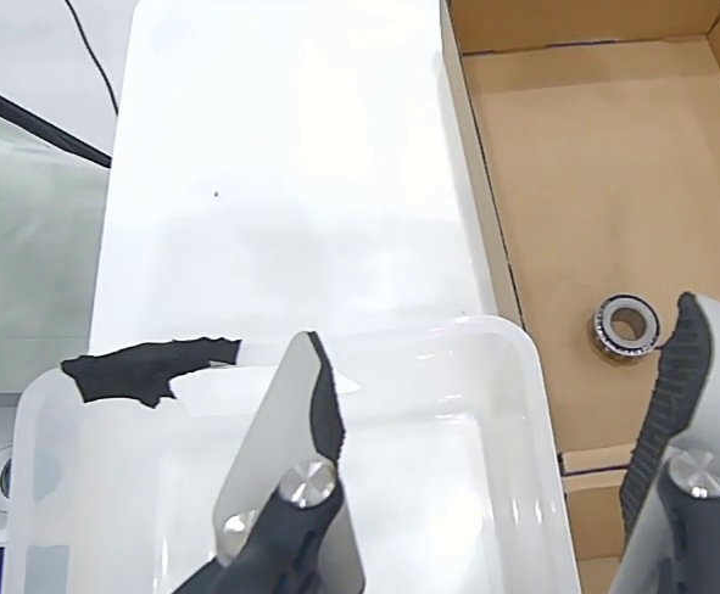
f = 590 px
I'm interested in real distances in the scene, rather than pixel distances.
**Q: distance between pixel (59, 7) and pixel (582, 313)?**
approx. 1.455 m

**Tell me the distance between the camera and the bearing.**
approx. 0.312 m

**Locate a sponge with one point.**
not in the image

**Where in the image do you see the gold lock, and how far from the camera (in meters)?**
not in frame

